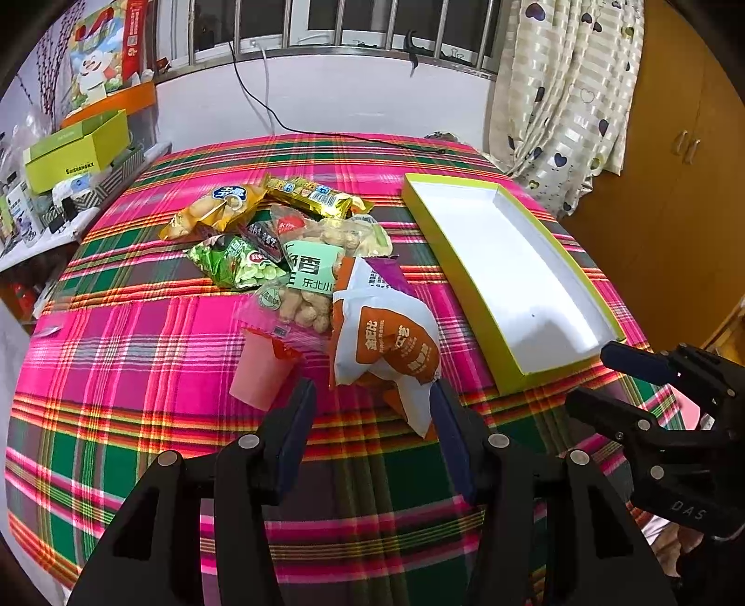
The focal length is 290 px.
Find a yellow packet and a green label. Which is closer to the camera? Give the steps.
Yellow packet: at (226, 205), depth ≈ 23.4 cm
Green label: at (311, 259), depth ≈ 17.9 cm
Compare the depths: 17.9 < 23.4
Closer to the camera: green label
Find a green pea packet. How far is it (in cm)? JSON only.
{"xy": [233, 264], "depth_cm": 20.7}
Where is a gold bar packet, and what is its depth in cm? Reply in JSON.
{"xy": [298, 192], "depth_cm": 29.1}
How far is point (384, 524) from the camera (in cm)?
12.9
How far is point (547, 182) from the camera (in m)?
0.77
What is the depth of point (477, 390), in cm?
18.9
